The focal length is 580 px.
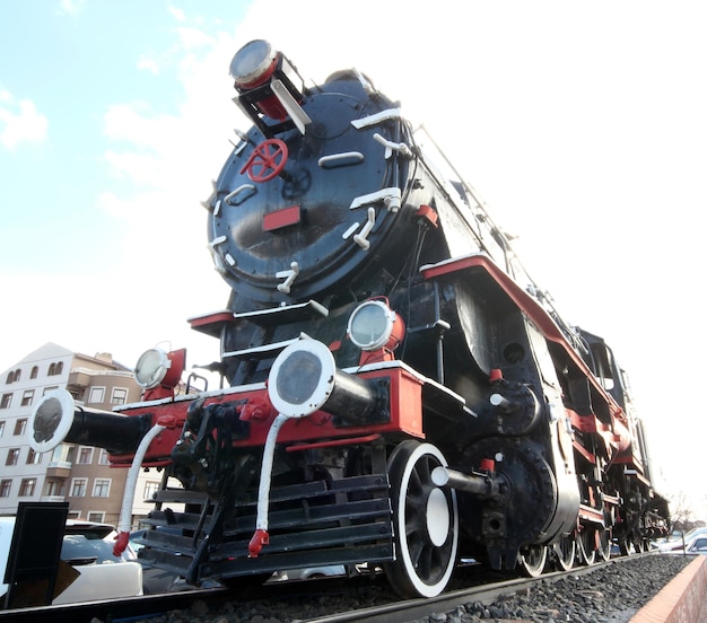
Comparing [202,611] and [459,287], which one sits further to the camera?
[459,287]

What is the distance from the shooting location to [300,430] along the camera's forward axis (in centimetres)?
289

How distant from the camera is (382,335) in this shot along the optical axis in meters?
3.02

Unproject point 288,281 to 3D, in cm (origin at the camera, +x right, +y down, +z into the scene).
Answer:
(-44, -20, 398)

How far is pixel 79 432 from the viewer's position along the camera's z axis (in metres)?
3.22

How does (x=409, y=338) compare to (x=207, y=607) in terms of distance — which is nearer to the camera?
(x=207, y=607)

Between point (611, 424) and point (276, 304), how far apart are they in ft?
15.0

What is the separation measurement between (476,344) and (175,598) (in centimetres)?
230

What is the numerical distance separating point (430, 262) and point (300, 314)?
0.95m

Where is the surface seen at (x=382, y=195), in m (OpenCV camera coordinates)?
(0.18, -0.74, 3.72)

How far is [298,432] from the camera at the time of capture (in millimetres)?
2891

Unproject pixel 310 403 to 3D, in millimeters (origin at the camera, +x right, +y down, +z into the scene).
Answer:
(-174, 368, 2338)

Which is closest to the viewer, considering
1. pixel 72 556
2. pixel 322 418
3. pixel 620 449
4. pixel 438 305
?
pixel 322 418

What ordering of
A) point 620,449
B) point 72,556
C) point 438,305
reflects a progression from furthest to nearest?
point 620,449
point 72,556
point 438,305

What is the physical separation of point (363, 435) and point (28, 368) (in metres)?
31.7

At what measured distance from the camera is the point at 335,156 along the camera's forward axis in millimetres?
4055

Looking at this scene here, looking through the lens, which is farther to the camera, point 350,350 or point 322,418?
point 350,350

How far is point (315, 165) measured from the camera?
13.9 ft

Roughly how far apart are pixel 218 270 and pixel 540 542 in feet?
9.76

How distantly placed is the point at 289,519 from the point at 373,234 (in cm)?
181

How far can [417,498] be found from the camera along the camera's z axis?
3082mm

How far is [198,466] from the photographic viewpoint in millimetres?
2773

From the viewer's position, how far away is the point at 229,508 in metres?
3.00
